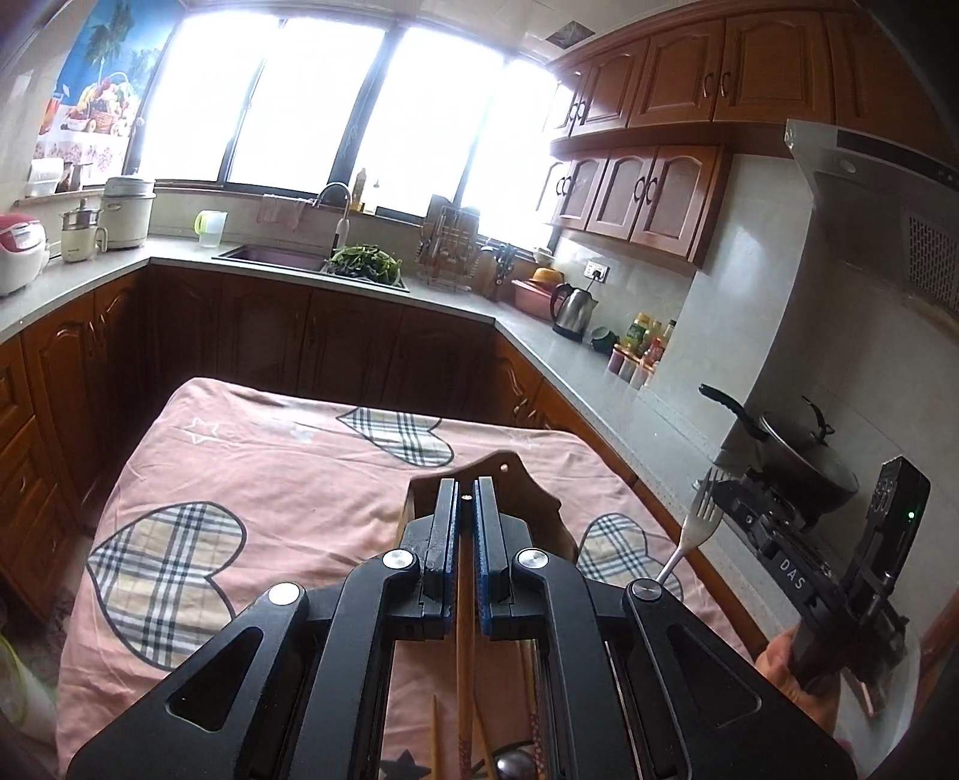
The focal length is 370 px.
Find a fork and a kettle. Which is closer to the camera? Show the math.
Fork: pixel (700, 524), depth ≈ 21.4 cm
Kettle: pixel (570, 320), depth ≈ 155.2 cm
Depths: 21.4 < 155.2
Closer: fork
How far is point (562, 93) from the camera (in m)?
1.398
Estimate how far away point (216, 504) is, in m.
0.340
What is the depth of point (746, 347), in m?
0.744
